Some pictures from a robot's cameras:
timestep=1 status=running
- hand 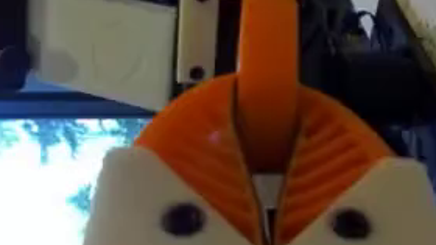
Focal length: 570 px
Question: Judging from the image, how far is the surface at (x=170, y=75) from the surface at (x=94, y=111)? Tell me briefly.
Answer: Roughly 3.24 m in a straight line.

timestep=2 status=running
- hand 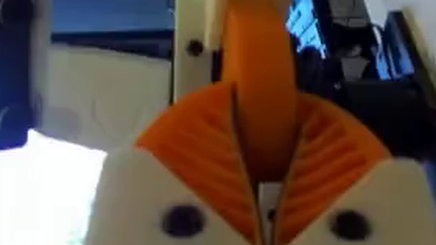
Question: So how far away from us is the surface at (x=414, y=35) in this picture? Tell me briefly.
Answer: Approximately 0.47 m.

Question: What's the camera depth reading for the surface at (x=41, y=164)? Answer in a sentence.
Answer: Its depth is about 3.45 m.

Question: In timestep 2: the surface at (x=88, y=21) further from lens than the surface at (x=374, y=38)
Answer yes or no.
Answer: Yes.

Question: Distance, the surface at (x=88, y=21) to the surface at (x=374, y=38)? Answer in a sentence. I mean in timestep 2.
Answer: It comes to 3.05 m.

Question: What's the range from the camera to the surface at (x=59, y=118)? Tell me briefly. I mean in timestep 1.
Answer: Looks like 3.51 m.

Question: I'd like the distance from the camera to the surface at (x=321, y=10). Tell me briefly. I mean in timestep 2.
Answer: Roughly 0.76 m.

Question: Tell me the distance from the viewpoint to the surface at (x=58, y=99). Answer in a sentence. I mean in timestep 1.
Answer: The surface at (x=58, y=99) sits about 3.44 m away.

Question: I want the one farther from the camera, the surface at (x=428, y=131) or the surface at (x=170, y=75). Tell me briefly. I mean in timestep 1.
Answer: Looks like the surface at (x=428, y=131).

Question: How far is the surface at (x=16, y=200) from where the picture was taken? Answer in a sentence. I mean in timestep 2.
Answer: It's roughly 3.31 m from the lens.

